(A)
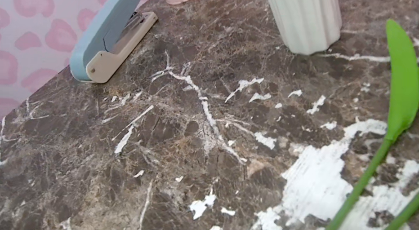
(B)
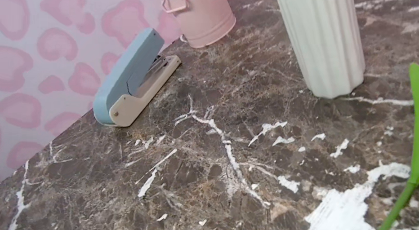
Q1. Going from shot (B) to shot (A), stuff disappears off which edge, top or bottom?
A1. top

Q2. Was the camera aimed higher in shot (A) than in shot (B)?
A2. no

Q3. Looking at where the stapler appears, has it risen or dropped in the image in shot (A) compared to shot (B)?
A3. risen

